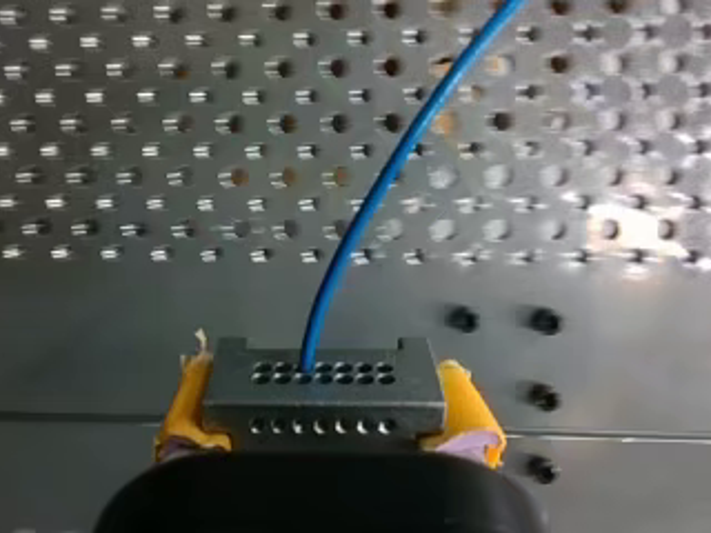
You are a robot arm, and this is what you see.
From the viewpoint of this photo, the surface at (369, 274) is 259 mm away.
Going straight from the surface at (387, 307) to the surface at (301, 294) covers 34 mm.
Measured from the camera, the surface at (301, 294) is 261 mm away.
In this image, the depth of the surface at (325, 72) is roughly 250 mm.
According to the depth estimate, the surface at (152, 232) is 258 mm from the camera.
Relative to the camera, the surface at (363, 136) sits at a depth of 252 mm.
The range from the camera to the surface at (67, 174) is 256 mm.
